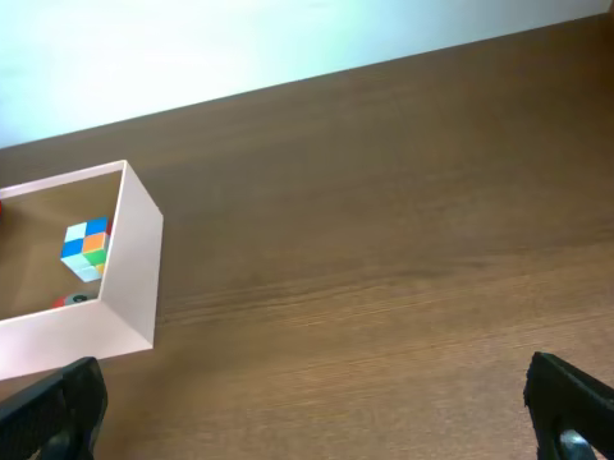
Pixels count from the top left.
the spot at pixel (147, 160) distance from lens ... 24.9 inches
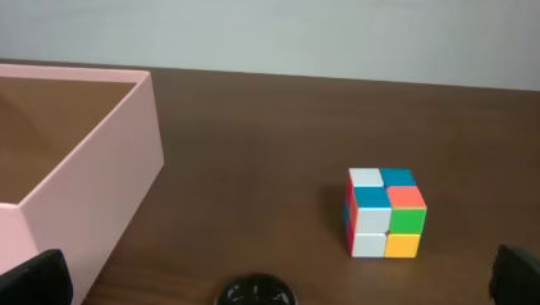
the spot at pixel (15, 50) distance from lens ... 26.8 inches
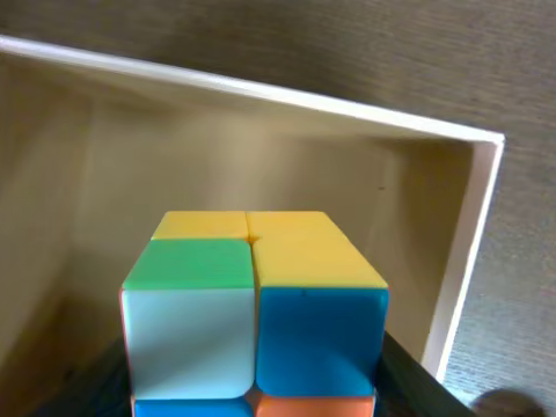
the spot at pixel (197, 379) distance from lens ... 2.8 inches
